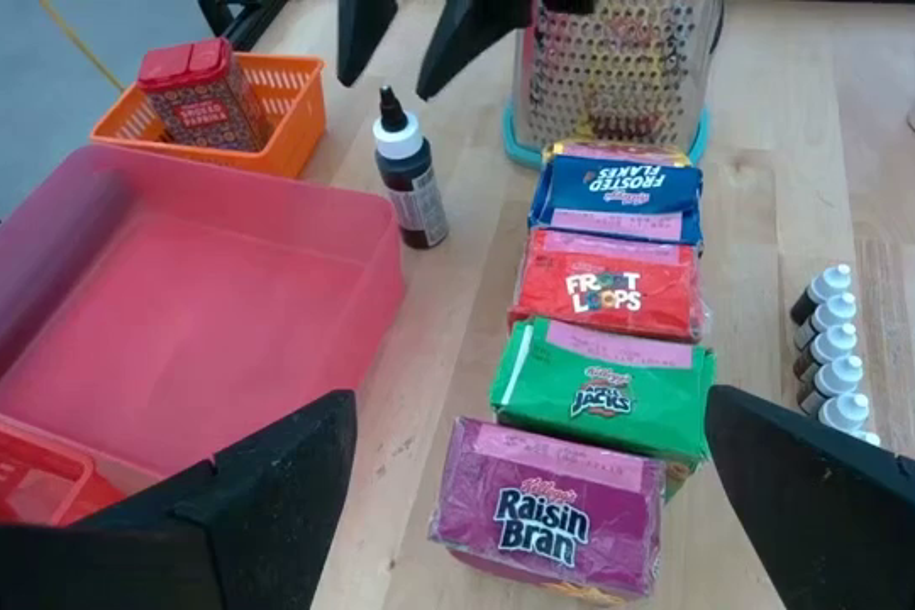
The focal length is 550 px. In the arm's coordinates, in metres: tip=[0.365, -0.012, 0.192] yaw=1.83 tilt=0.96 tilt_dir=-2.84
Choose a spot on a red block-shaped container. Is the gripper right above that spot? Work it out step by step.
Red block-shaped container: pixel (190, 88)
Where the gripper would land: (525, 508)
Offset right in the picture: about -0.227 m
Offset up in the picture: about 0.310 m
Picture right, in the arm's axes = (cos(yaw), sin(yaw)) = (cos(1.83), sin(1.83)) = (-0.256, 0.967)
Picture up, in the arm's axes = (-sin(yaw), cos(yaw)) = (-0.967, -0.256)
Move = offset right * picture right + offset up * picture up = -0.227 * (-0.256, 0.967) + 0.310 * (-0.967, -0.256) = (-0.242, -0.299) m
Goal = tip + move = (0.365, -0.012) + (-0.242, -0.299) = (0.123, -0.311) m
Distance to move = sqrt((-0.242)^2 + (-0.299)^2) = 0.385 m
Lined up (within 0.02 m)? 0.385 >= 0.02, so no
